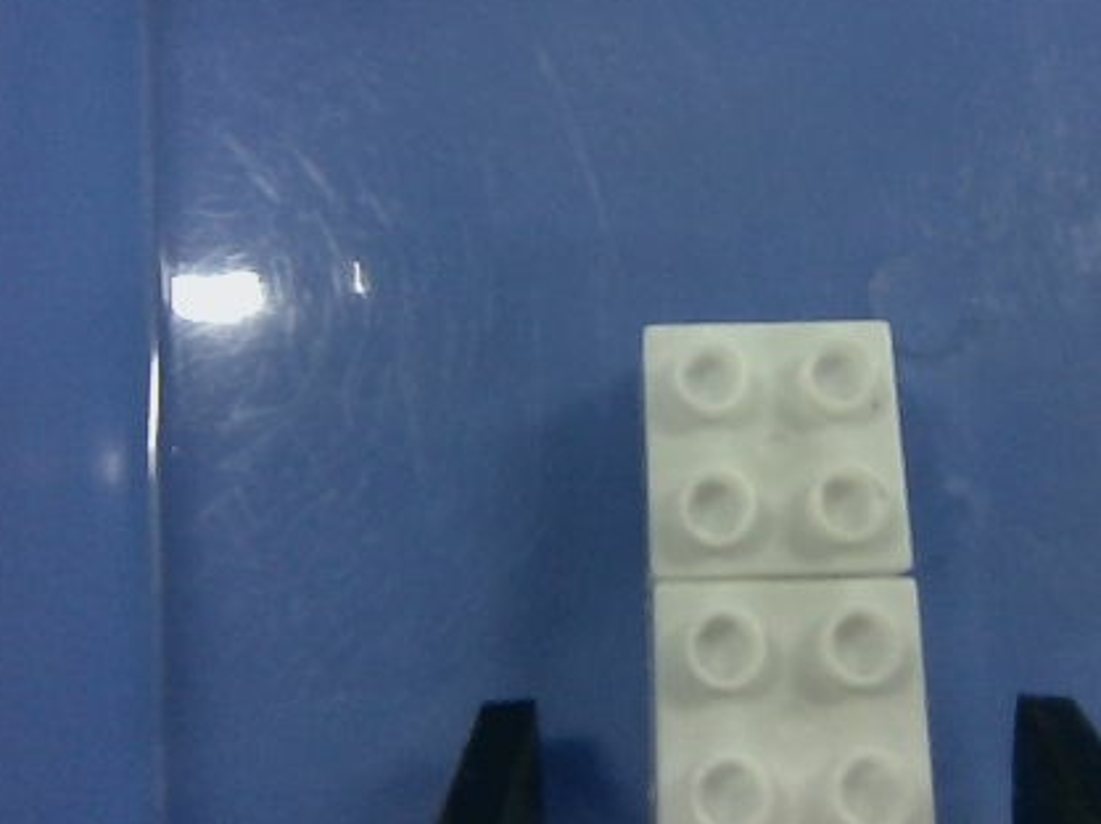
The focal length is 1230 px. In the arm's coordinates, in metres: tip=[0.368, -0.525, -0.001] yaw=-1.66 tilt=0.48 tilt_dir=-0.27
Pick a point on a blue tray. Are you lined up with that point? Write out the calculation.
Blue tray: pixel (357, 54)
Going straight down, the gripper lands at: (774, 761)
Error right in the picture: about -0.060 m
Error up in the picture: about 0.103 m
Picture right, in the arm's axes = (cos(yaw), sin(yaw)) = (cos(-1.66), sin(-1.66)) = (-0.089, -0.996)
Picture up, in the arm's axes = (-sin(yaw), cos(yaw)) = (0.996, -0.089)
Move = error right * picture right + error up * picture up = -0.060 * (-0.089, -0.996) + 0.103 * (0.996, -0.089) = (0.108, 0.051) m
New position = tip + move = (0.368, -0.525) + (0.108, 0.051) = (0.476, -0.474) m
Distance to move = sqrt(0.108^2 + 0.051^2) = 0.119 m
Lined up (within 0.02 m)? 0.119 >= 0.02, so no
